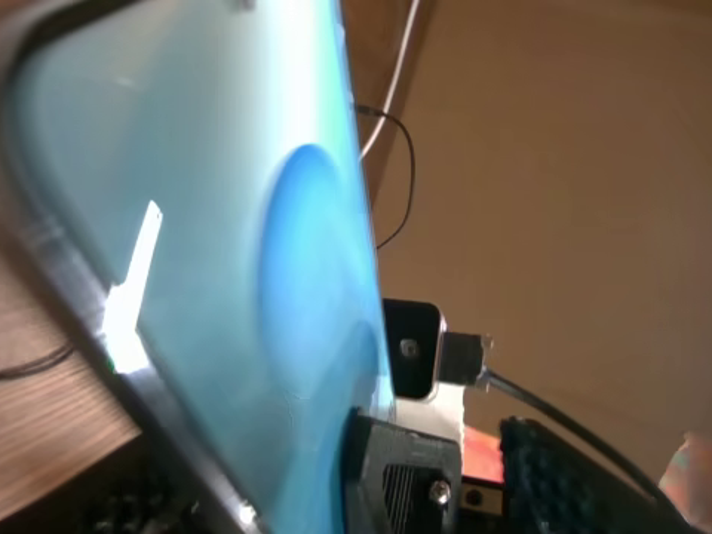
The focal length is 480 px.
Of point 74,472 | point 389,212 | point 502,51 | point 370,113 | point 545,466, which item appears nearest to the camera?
point 545,466

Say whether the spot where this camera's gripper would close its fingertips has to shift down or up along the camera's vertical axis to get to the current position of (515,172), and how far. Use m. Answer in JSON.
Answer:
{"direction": "up", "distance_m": 0.195}

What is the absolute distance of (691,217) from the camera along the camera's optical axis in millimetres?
747

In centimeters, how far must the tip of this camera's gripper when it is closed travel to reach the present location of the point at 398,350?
11.6

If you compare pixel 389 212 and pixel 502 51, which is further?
pixel 389 212

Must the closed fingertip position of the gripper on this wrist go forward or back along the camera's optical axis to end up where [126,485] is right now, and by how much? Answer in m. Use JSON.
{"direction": "back", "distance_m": 0.022}

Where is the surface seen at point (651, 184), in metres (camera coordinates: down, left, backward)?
(-0.131, -0.471, -0.757)

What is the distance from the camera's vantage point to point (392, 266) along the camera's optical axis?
936 millimetres

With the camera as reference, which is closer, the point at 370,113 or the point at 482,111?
the point at 370,113

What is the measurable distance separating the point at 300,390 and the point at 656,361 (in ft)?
2.890

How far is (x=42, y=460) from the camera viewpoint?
0.360 metres

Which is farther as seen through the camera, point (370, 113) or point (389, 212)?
point (389, 212)

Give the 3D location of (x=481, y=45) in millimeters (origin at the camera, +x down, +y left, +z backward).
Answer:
(-373, -211, -804)

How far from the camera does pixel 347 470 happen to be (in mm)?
107

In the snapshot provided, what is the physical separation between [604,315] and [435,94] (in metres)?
0.480

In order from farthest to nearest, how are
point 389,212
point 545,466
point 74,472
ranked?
point 389,212, point 74,472, point 545,466

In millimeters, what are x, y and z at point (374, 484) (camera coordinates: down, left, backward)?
(49, -4, -108)

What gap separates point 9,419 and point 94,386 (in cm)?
7.0

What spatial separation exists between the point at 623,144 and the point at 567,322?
30.7cm

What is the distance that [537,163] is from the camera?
80.8 centimetres

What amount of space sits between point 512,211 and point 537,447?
0.795 metres

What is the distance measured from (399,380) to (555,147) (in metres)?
0.710

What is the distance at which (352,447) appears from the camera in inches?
4.28

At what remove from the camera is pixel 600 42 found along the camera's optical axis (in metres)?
0.744

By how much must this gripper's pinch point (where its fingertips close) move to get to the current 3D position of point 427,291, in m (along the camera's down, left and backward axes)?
(0.013, -0.138, -0.823)

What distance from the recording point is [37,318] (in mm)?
310

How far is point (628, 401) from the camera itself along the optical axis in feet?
2.704
